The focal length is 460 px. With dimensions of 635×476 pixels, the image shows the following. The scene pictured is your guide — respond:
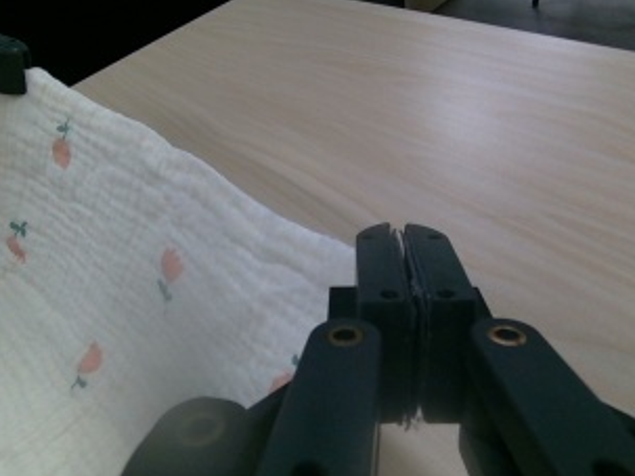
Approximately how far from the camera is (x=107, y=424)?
0.22 m

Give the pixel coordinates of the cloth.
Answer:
(112,298)

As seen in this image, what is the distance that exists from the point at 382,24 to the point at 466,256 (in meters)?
0.31

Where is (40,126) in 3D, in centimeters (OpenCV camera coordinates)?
(-14.5, -5.9, 25.3)

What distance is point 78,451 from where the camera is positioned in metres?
0.21

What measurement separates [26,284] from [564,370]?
30.2 cm

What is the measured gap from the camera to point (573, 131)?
0.27 metres

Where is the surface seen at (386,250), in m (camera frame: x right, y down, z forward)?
(0.014, 0.003, 0.091)

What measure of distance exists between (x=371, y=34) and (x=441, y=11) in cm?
164.1

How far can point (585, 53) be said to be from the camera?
1.063ft

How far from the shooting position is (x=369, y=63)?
0.39m

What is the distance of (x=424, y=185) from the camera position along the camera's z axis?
0.905 feet

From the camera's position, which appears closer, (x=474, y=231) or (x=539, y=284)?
(x=539, y=284)

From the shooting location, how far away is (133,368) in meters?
0.22

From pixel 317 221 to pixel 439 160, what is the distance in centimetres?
8.8

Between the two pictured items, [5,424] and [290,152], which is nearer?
[5,424]

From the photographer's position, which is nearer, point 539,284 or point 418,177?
point 539,284

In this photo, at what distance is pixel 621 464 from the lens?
0.04 meters
